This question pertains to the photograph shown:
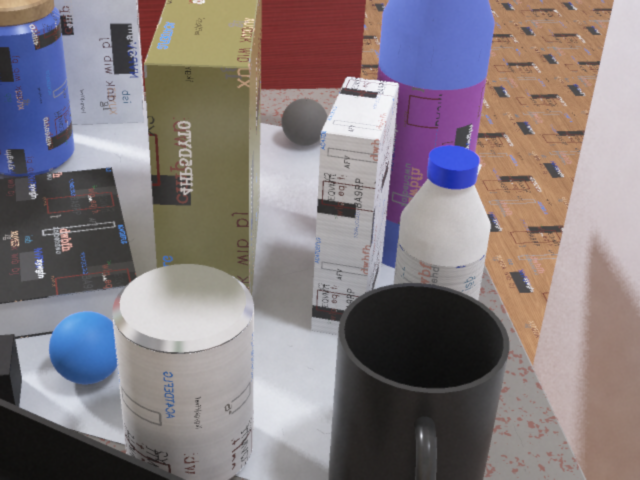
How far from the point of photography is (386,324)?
53.7 cm

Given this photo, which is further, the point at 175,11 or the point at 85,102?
the point at 85,102

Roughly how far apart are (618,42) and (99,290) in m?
0.616

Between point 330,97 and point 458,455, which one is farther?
point 330,97

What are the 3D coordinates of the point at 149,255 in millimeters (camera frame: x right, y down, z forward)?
(-129, 12, 726)

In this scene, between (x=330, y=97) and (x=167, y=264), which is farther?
(x=330, y=97)

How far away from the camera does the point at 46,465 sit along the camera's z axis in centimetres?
51.9

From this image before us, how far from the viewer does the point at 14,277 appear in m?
0.643

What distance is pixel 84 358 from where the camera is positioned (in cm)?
57.9

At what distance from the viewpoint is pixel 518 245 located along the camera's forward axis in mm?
2390

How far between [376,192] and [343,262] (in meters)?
0.054

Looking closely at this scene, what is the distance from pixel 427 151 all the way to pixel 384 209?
0.050 metres

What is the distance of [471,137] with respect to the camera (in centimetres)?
67.5

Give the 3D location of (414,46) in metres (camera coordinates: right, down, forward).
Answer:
(0.062, -0.127, 0.627)

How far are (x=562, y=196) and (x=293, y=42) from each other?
1526 mm

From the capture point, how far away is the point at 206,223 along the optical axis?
1.976 ft

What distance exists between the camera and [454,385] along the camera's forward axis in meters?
0.553
